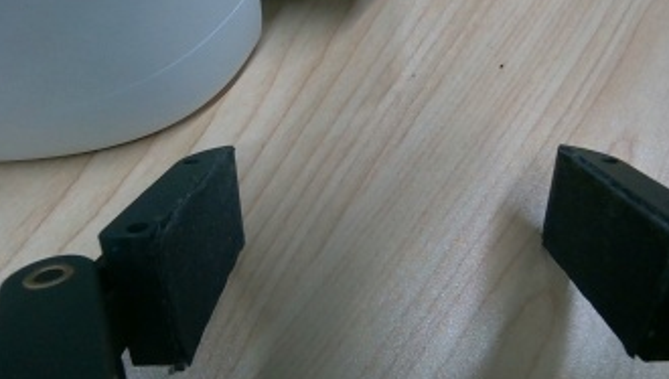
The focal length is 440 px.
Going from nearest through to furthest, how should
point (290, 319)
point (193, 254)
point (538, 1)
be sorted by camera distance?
point (193, 254), point (290, 319), point (538, 1)

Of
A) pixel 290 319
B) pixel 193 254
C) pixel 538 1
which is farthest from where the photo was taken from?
pixel 538 1

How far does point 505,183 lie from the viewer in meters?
0.108

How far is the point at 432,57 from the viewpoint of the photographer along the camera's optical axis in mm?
126

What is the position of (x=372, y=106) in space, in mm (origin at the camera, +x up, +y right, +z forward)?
(23, 10, 120)

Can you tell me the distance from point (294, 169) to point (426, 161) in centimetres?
3.4

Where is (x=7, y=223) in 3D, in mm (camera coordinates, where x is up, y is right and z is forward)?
(-8, -79, 112)

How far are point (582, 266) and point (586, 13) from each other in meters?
0.095

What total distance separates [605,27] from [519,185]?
0.208 feet

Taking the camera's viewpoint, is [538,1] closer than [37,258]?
No

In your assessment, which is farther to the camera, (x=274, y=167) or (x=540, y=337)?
(x=274, y=167)

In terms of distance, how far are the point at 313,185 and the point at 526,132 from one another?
5.8cm

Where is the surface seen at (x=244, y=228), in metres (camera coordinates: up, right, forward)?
(-0.009, -0.021, 0.107)

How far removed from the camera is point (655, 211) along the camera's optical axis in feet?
0.188

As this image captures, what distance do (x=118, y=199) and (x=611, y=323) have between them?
109 millimetres

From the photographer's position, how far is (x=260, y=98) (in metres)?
0.123

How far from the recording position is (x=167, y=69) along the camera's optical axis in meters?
0.102

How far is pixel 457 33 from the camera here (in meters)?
0.129

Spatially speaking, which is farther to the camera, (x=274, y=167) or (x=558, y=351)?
(x=274, y=167)

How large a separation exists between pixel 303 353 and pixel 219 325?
0.064ft

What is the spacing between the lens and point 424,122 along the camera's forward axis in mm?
117

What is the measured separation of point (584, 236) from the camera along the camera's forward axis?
0.073 m

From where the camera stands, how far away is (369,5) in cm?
13.6
